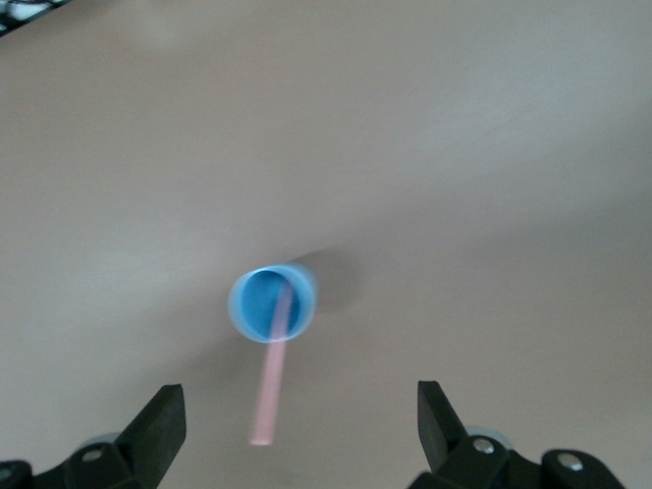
How far from the tips of my gripper is the cup located at (242, 307)? Say it as you would aloud. Answer: two hundred forty-six millimetres
